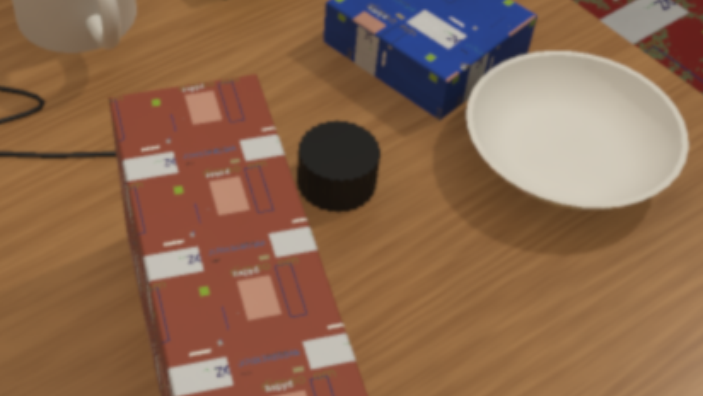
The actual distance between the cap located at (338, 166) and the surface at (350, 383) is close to 181 millimeters.
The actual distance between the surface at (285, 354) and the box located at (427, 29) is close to 270 millimeters.
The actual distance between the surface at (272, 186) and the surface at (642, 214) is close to 221 millimeters.
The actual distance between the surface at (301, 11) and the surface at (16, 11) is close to 164 millimeters.
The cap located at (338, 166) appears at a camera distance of 541 millimeters.
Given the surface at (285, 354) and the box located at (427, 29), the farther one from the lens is the box located at (427, 29).
